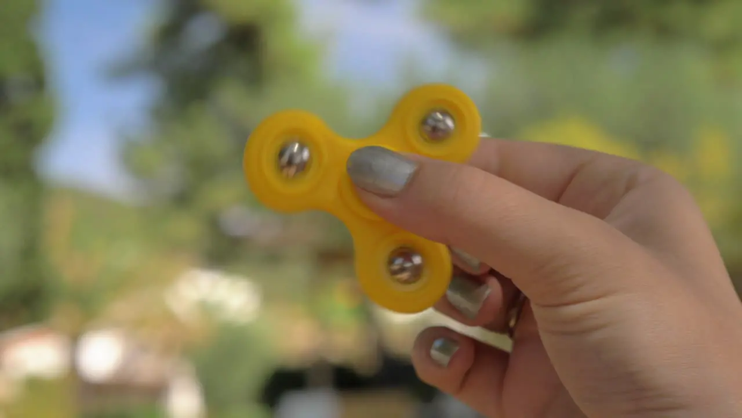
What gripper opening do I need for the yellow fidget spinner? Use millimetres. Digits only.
67

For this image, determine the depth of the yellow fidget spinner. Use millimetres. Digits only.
221

